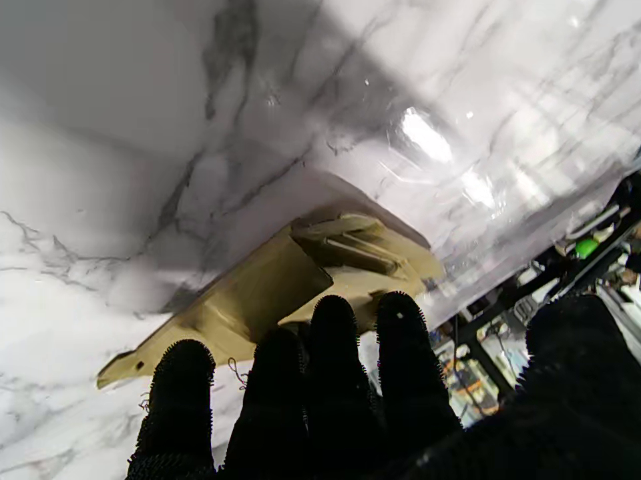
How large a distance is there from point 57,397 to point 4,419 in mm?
22

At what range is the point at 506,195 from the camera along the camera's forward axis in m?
0.286

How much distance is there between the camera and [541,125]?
0.209m

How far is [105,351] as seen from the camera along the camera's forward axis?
168mm

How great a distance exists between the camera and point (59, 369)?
0.527ft

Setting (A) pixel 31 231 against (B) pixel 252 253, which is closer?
(A) pixel 31 231

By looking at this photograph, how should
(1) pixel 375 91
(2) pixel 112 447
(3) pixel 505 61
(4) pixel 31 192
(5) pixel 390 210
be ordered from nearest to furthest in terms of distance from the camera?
1. (4) pixel 31 192
2. (1) pixel 375 91
3. (3) pixel 505 61
4. (5) pixel 390 210
5. (2) pixel 112 447

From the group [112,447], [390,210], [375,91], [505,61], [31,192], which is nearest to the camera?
[31,192]

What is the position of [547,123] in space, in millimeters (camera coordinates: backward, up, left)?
(-209, 69, -134)

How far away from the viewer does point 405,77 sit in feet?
0.391

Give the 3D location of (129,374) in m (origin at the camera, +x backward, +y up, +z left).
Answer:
(-0.189, -0.069, 0.097)

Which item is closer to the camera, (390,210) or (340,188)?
(340,188)

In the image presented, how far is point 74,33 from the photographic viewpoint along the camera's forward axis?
0.068 metres

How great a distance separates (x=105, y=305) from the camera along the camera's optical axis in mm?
140

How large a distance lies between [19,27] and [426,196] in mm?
183

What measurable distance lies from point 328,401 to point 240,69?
0.086 m

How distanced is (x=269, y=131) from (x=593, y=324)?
94 millimetres

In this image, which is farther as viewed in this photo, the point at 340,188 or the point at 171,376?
the point at 340,188

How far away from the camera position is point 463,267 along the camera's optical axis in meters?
0.443

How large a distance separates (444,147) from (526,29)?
2.17 inches

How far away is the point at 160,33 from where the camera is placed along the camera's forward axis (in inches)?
2.93

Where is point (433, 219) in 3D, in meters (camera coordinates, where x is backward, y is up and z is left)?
(-0.243, 0.014, -0.077)

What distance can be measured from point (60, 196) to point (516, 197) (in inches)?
12.67
